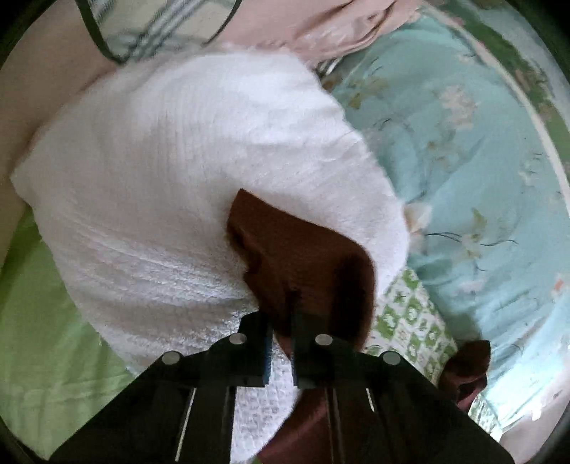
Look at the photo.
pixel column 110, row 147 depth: 119 mm
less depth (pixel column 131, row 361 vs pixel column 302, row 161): pixel column 131, row 361
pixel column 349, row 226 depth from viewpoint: 203 mm
